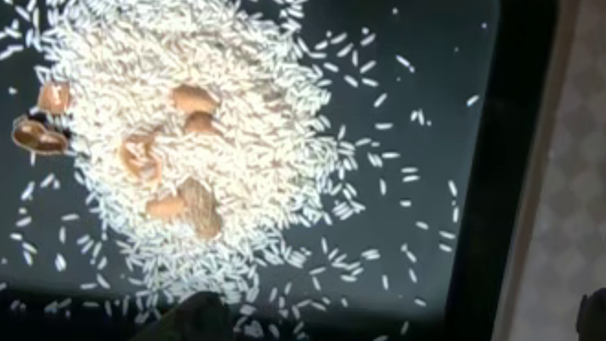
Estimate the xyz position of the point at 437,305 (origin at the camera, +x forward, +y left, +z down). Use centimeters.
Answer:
(26.0, -5.9, 5.8)

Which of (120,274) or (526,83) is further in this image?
(120,274)

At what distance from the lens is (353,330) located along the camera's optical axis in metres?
0.265

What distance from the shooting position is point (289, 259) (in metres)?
0.258

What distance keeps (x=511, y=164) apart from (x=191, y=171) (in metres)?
0.124

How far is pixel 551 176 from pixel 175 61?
0.160 m

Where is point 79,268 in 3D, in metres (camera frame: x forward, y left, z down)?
(0.264, 0.089, 0.039)

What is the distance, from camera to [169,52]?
235 mm

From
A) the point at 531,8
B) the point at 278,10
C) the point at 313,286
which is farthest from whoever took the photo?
the point at 313,286

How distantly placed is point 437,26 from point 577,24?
58 mm

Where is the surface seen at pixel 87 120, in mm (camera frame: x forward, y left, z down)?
(246, 82, -20)

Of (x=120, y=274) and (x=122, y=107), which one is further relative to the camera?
(x=120, y=274)

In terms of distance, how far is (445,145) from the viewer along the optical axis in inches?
9.53

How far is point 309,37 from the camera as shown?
23.5 centimetres

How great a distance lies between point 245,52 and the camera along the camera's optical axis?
23.5 cm

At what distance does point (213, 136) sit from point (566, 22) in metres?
0.148

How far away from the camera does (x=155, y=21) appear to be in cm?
23.5

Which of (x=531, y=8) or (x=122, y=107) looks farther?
(x=122, y=107)

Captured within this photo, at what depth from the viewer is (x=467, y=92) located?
9.30 inches

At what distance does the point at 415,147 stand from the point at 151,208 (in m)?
0.107

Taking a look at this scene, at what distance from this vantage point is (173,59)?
0.235 metres

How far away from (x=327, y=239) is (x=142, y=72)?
9.9 centimetres

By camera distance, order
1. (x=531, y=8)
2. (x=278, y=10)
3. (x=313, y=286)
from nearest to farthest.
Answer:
(x=531, y=8), (x=278, y=10), (x=313, y=286)
